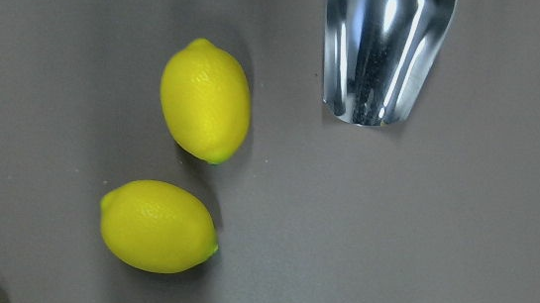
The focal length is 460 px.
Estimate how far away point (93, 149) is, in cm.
37.9
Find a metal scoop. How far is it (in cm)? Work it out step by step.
Position in the image: (390, 5)
Opposite edges: (326, 25), (445, 32)
Apparent size = √((445 - 326)² + (32 - 25)²) = 119 px
Actual size ≈ 9.2 cm
Depth = focal length × actual size / apparent size = 460 × 9.2 / 119 = 35.6 cm
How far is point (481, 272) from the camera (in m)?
0.411
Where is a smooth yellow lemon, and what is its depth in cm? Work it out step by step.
Position in the image: (157, 228)
Opposite edges: (101, 226), (213, 226)
Apparent size = 213 - 101 = 112 px
Actual size ≈ 8.0 cm
Depth = focal length × actual size / apparent size = 460 × 8.0 / 112 = 32.9 cm
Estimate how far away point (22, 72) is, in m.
0.369
